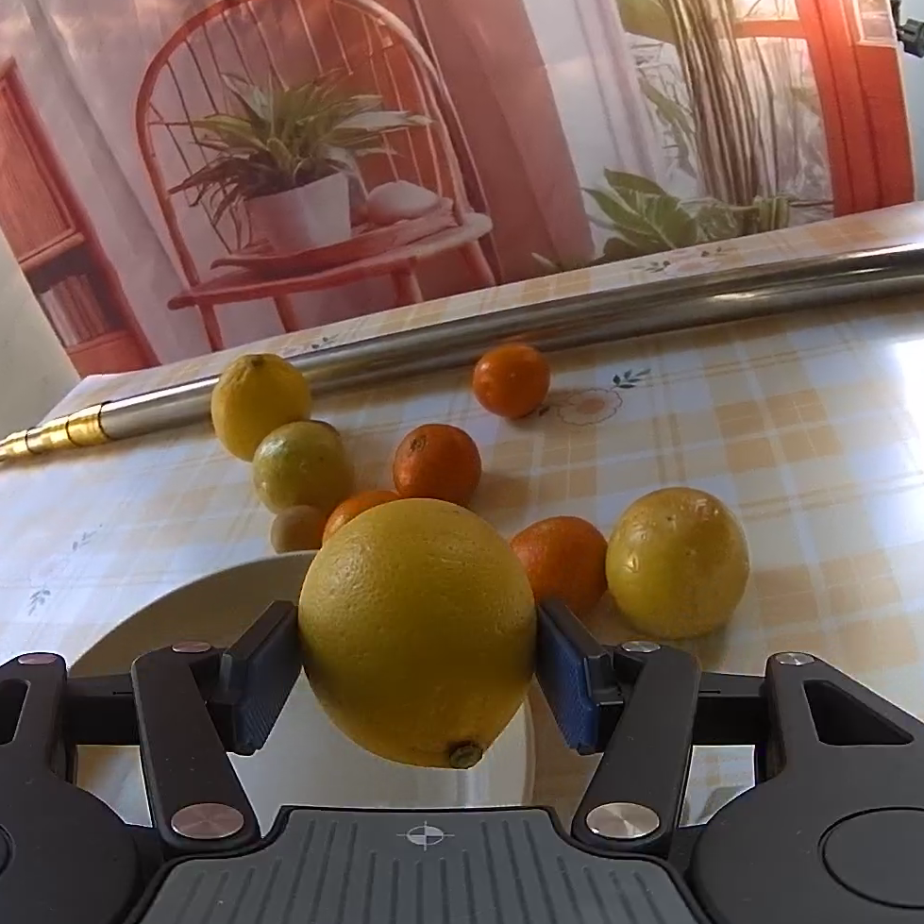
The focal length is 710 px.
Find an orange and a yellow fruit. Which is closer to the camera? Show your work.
Orange: pixel (562, 554), depth ≈ 22.4 cm
Yellow fruit: pixel (414, 609), depth ≈ 11.7 cm
Depths: 11.7 < 22.4
Closer to the camera: yellow fruit
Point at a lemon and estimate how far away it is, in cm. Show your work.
Pixel: (258, 396)
Endpoints: (215, 429), (297, 370)
Size in pixels = √((297 - 215)² + (429 - 370)²) = 101 px
Real size ≈ 5.5 cm
Depth = focal length × real size / size in pixels = 710 × 5.5 / 101 = 38.7 cm
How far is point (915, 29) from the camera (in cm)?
62.6
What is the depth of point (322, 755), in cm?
21.5
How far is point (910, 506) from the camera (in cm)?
21.1
